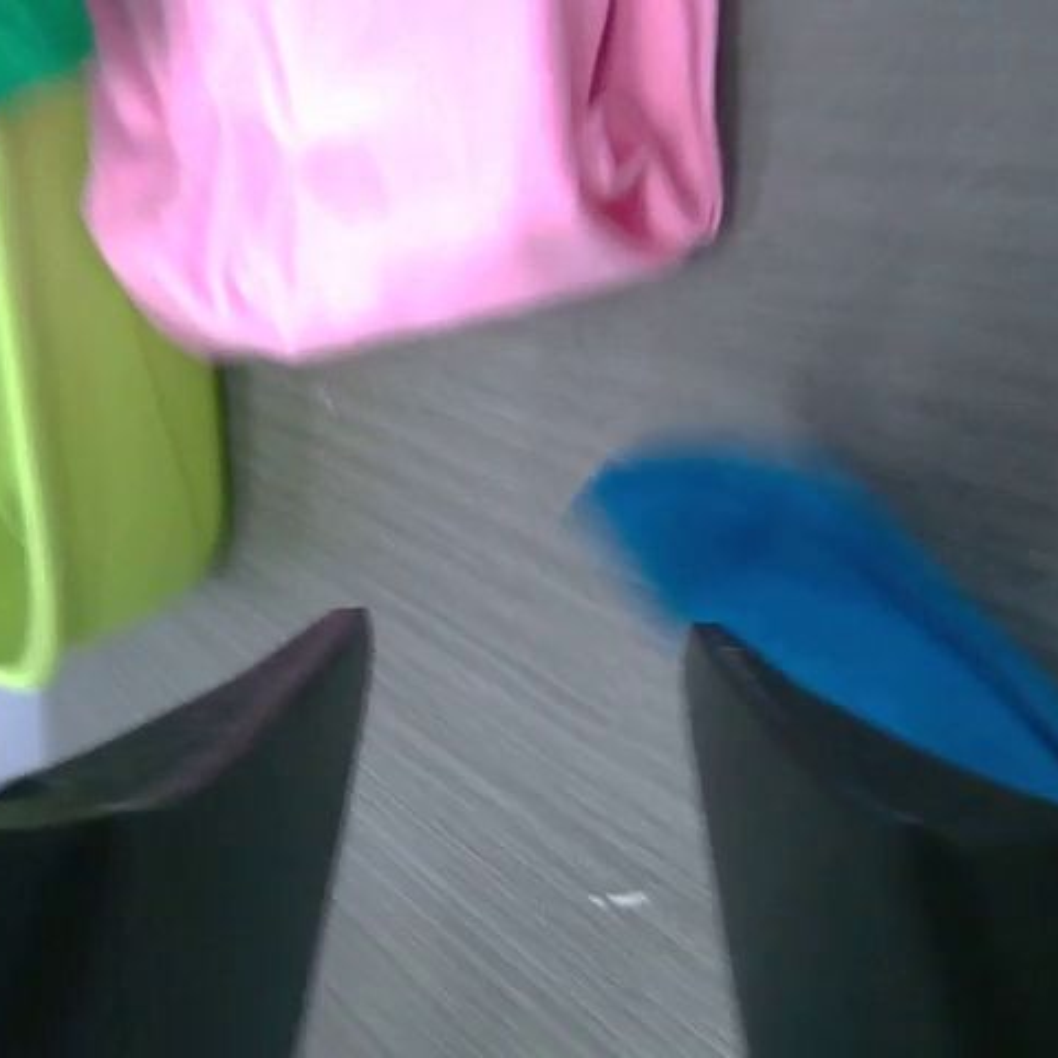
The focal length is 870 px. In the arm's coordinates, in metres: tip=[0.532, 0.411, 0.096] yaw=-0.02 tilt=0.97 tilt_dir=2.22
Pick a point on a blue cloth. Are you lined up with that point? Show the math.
Blue cloth: at (759, 545)
Going straight down, the gripper lands at: (662, 590)
Gap right in the image: about 0.019 m
Gap up in the image: about 0.011 m
Image right, in the arm's axes = (cos(yaw), sin(yaw)) = (cos(-0.02), sin(-0.02)) = (1.000, -0.020)
Image up, in the arm's axes = (-sin(yaw), cos(yaw)) = (0.020, 1.000)
Move = gap right * image right + gap up * image up = 0.019 * (1.000, -0.020) + 0.011 * (0.020, 1.000) = (0.019, 0.011) m
New position = tip + move = (0.532, 0.411) + (0.019, 0.011) = (0.551, 0.422) m
Length of the move = sqrt(0.019^2 + 0.011^2) = 0.022 m
Lined up (within 0.02 m)? 0.022 >= 0.02, so no
